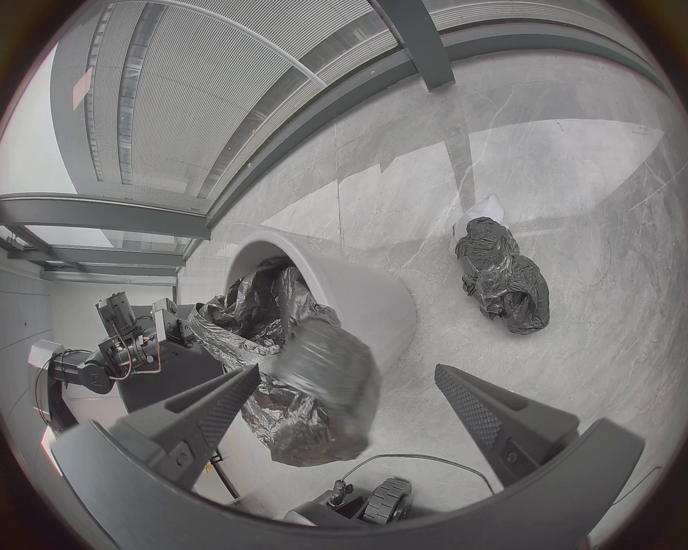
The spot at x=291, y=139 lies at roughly 20 in from the camera.
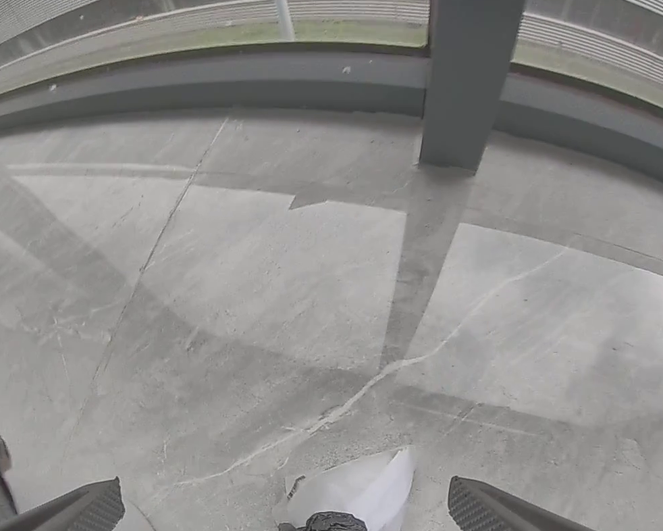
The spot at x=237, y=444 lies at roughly 10 in from the camera.
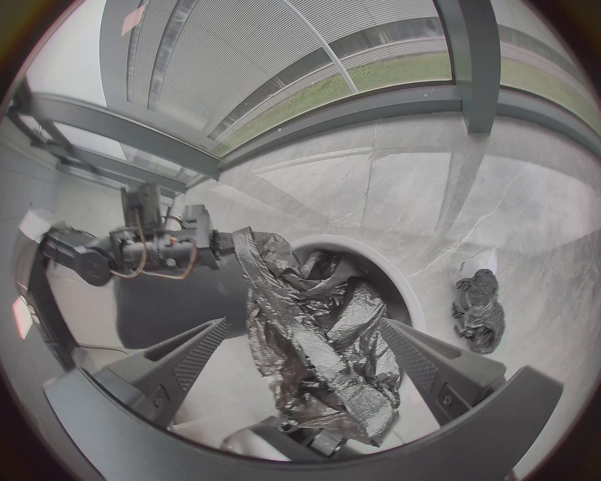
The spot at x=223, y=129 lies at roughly 29 in from the camera.
